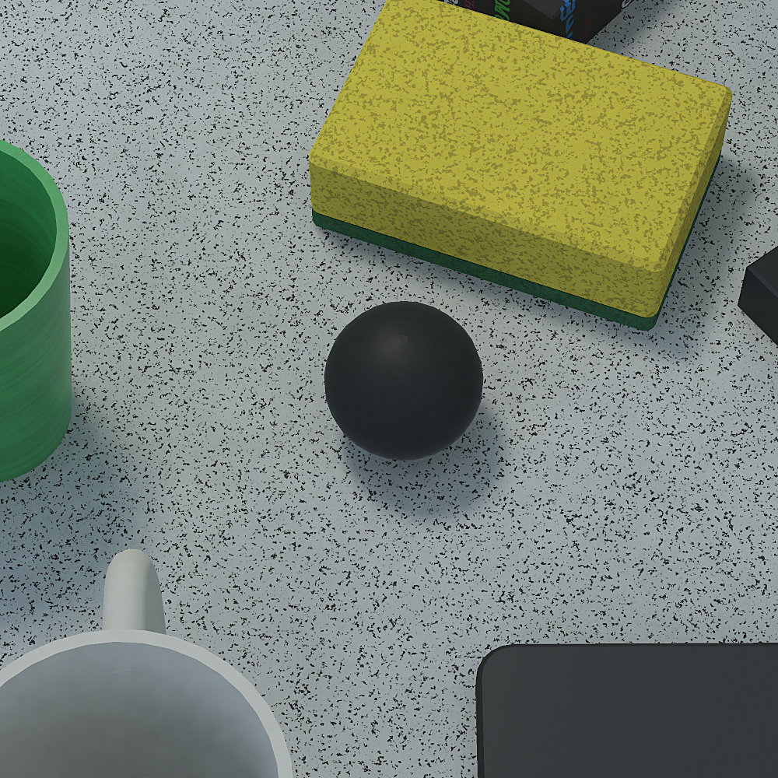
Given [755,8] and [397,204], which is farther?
[755,8]

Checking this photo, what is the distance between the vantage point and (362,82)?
2.130ft

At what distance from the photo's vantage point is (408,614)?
0.601m

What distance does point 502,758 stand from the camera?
57.1 centimetres

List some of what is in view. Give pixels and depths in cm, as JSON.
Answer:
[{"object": "ball", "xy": [403, 380], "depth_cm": 59.1}]

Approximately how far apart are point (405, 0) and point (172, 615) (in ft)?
0.639

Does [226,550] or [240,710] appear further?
[226,550]

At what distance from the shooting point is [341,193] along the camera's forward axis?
644 mm

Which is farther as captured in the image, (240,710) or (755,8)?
(755,8)

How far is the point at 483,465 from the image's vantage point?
623 mm

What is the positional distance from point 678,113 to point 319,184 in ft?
0.339

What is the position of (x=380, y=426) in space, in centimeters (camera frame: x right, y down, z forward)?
(-0.2, 1.0, 59.6)

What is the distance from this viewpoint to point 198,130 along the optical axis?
68.2 centimetres

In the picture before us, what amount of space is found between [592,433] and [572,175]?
0.072m

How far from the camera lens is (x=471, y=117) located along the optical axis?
25.30 inches

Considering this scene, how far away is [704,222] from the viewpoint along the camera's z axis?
0.664m

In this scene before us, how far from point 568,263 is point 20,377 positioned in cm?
15.7

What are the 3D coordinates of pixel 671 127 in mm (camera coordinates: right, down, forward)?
(79, -74, 641)
